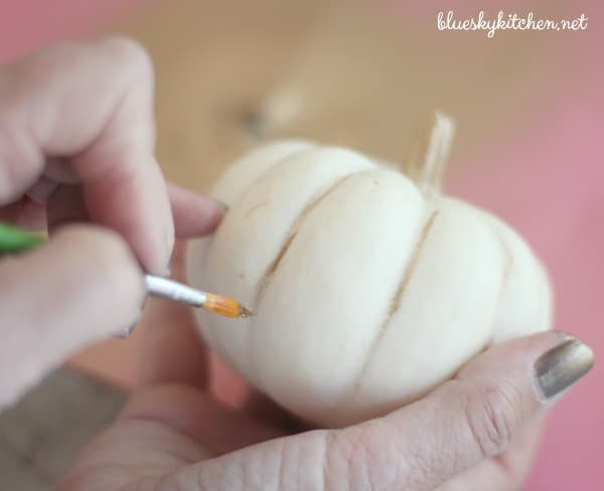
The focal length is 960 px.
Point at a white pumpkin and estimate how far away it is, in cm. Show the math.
Pixel: (357, 283)
Edges: (191, 253), (548, 313)
Size in pixels = √((548 - 191)² + (313 - 253)²) = 362 px
Real size ≈ 8.7 cm
Distance from the camera = focal length × real size / size in pixels = 960 × 8.7 / 362 = 23.1 cm
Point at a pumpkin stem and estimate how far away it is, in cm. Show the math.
Pixel: (431, 155)
Edges: (421, 190), (443, 114)
Size in pixels = √((443 - 421)² + (190 - 114)²) = 79 px
Real size ≈ 2.2 cm
Distance from the camera = focal length × real size / size in pixels = 960 × 2.2 / 79 = 26.7 cm
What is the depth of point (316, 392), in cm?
23.2
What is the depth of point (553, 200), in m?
0.353
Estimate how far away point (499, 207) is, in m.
0.355
